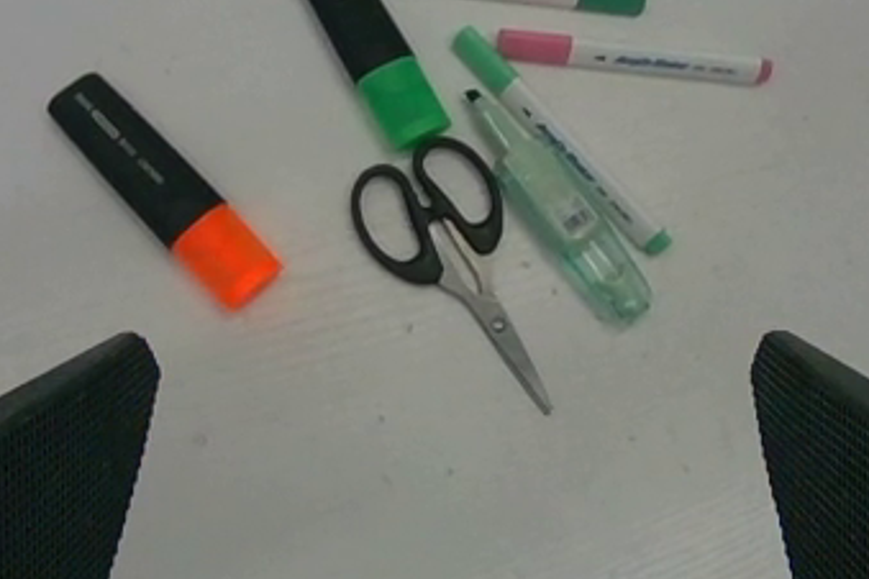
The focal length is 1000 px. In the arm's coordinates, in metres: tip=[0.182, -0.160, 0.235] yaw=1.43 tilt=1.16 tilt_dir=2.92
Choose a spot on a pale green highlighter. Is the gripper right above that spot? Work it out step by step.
Pale green highlighter: pixel (565, 193)
Going straight down, the gripper lands at: (353, 497)
Gap right in the picture ≈ 0.077 m
Gap up in the picture ≈ 0.117 m
Picture right, in the arm's axes = (cos(yaw), sin(yaw)) = (cos(1.43), sin(1.43)) = (0.140, 0.990)
Picture up, in the arm's axes = (-sin(yaw), cos(yaw)) = (-0.990, 0.140)
Move = gap right × picture right + gap up × picture up = 0.077 × (0.140, 0.990) + 0.117 × (-0.990, 0.140) = (-0.105, 0.093) m
Goal = tip + move = (0.182, -0.160) + (-0.105, 0.093) = (0.077, -0.067) m
Distance to move = √((-0.105)² + 0.093²) = 0.140 m
Lined up (within 0.02 m)? 0.140 ≥ 0.02, so no
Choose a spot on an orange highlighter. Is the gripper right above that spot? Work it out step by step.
Orange highlighter: pixel (165, 190)
Going straight down, the gripper lands at: (353, 497)
Gap right in the picture ≈ -0.075 m
Gap up in the picture ≈ 0.106 m
Picture right, in the arm's axes = (cos(yaw), sin(yaw)) = (cos(1.43), sin(1.43)) = (0.140, 0.990)
Picture up, in the arm's axes = (-sin(yaw), cos(yaw)) = (-0.990, 0.140)
Move = gap right × picture right + gap up × picture up = -0.075 × (0.140, 0.990) + 0.106 × (-0.990, 0.140) = (-0.115, -0.059) m
Goal = tip + move = (0.182, -0.160) + (-0.115, -0.059) = (0.067, -0.219) m
Distance to move = √((-0.115)² + (-0.059)²) = 0.129 m
Lined up (within 0.02 m)? 0.129 ≥ 0.02, so no
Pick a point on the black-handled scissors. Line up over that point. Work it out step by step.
Black-handled scissors: pixel (444, 244)
Going straight down, the gripper lands at: (353, 497)
Gap right in the picture ≈ 0.030 m
Gap up in the picture ≈ 0.096 m
Picture right, in the arm's axes = (cos(yaw), sin(yaw)) = (cos(1.43), sin(1.43)) = (0.140, 0.990)
Picture up, in the arm's axes = (-sin(yaw), cos(yaw)) = (-0.990, 0.140)
Move = gap right × picture right + gap up × picture up = 0.030 × (0.140, 0.990) + 0.096 × (-0.990, 0.140) = (-0.091, 0.043) m
Goal = tip + move = (0.182, -0.160) + (-0.091, 0.043) = (0.091, -0.117) m
Distance to move = √((-0.091)² + 0.043²) = 0.101 m
Lined up before the move (within 0.02 m)? 0.101 ≥ 0.02, so no
